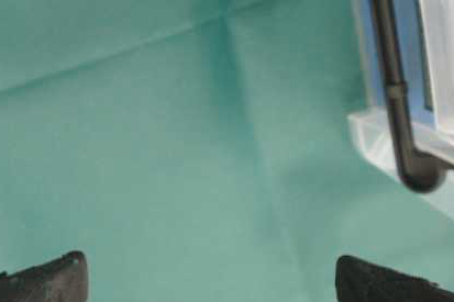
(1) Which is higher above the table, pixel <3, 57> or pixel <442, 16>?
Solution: pixel <442, 16>
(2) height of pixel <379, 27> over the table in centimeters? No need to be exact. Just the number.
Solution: 9
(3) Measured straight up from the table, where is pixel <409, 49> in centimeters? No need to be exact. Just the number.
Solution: 10
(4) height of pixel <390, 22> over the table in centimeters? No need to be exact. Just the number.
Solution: 10
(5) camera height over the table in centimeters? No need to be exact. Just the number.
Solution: 38
